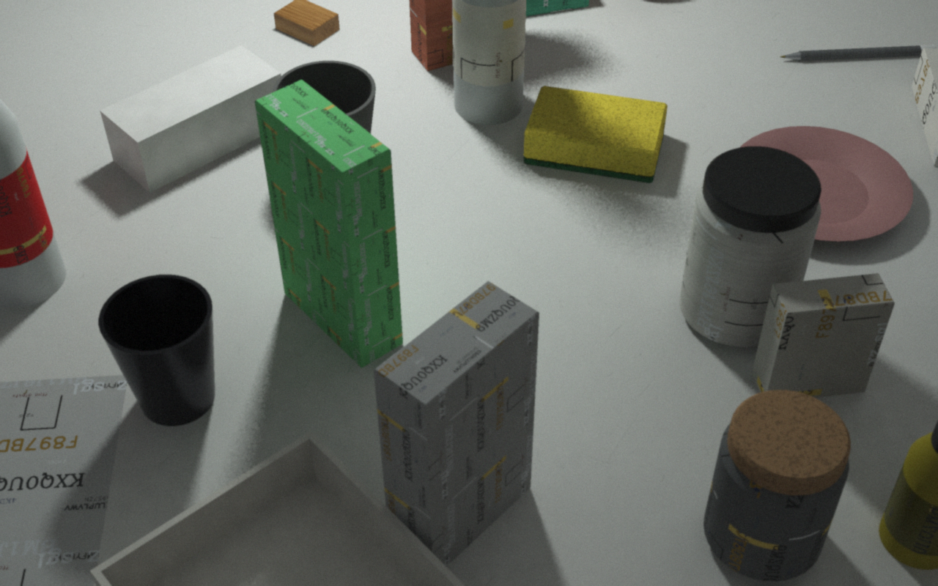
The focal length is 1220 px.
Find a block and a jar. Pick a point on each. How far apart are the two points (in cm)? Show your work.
Block: pixel (306, 21), depth ~ 113.1 cm
Jar: pixel (777, 485), depth ~ 66.3 cm
Offset across the image ~ 47.6 cm
Depth offset = 113.1 - 66.3 = 46.8 cm
Total distance = sqrt(offset across the image**2 + depth offset**2) = sqrt(47.6**2 + 46.8**2) = 66.8 cm
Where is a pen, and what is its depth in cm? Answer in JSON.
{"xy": [857, 53], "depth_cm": 110.8}
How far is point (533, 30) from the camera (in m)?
1.151
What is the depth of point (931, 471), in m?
0.685
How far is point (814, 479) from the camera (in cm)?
65.8
